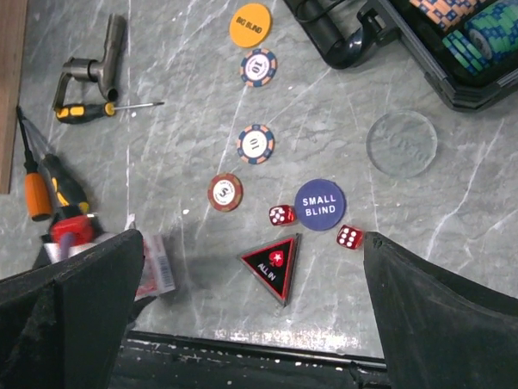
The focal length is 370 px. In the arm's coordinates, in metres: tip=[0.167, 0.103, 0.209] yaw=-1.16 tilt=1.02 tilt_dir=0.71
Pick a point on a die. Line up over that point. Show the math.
Die: at (348, 239)
Spot straight below the gripper: (359, 230)
Error right in the picture ≈ -0.007 m
Error up in the picture ≈ -0.008 m
Picture right, in the arm's axes = (cos(yaw), sin(yaw)) = (cos(-1.16), sin(-1.16)) = (0.399, -0.917)
Picture up, in the arm's axes = (-sin(yaw), cos(yaw)) = (0.917, 0.399)
Move = error right · picture right + error up · picture up = -0.007 · (0.399, -0.917) + (-0.008) · (0.917, 0.399) = (-0.010, 0.003) m
Goal = tip + move = (0.167, 0.103) + (-0.010, 0.003) = (0.157, 0.106) m
Length of the move = √((-0.010)² + 0.003²) = 0.010 m
Lined up before the move (within 0.02 m)? 0.010 < 0.02, so yes
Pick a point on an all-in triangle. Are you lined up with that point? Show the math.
All-in triangle: at (270, 259)
Spot straight below the gripper: (359, 230)
Error right in the picture ≈ -0.084 m
Error up in the picture ≈ -0.029 m
Picture right, in the arm's axes = (cos(yaw), sin(yaw)) = (cos(-1.16), sin(-1.16)) = (0.399, -0.917)
Picture up, in the arm's axes = (-sin(yaw), cos(yaw)) = (0.917, 0.399)
Move = error right · picture right + error up · picture up = -0.084 · (0.399, -0.917) + (-0.029) · (0.917, 0.399) = (-0.060, 0.065) m
Goal = tip + move = (0.167, 0.103) + (-0.060, 0.065) = (0.107, 0.168) m
Length of the move = √((-0.060)² + 0.065²) = 0.088 m
Lined up (within 0.02 m)? 0.088 ≥ 0.02, so no
